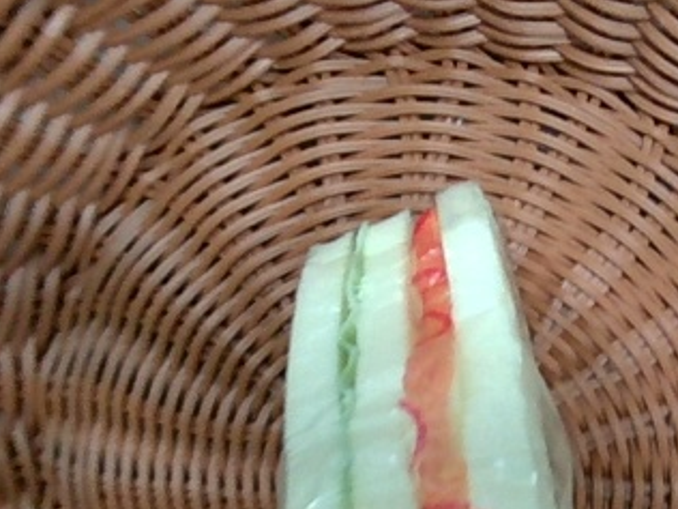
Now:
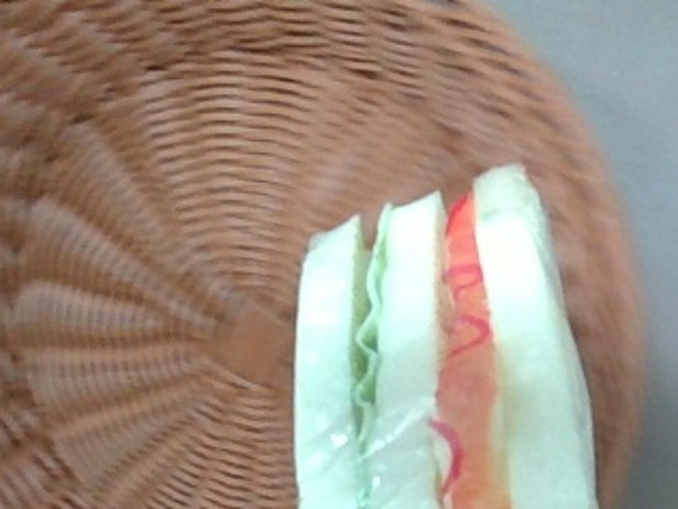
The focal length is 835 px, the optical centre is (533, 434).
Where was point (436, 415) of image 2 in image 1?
moved
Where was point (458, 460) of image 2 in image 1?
moved
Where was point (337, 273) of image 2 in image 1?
moved
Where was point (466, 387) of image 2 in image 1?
moved
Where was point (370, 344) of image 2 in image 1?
moved
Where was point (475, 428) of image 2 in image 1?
moved
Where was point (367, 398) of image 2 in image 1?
moved
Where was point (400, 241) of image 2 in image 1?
moved
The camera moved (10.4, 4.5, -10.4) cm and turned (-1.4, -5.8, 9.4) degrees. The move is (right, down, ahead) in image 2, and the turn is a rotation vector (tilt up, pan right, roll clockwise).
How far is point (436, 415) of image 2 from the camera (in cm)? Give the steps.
Match in image 1: it moved, so can't triangulate
Depth ≈ 14.3 cm
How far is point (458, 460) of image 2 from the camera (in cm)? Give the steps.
Match in image 1: it moved, so can't triangulate
Depth ≈ 13.9 cm
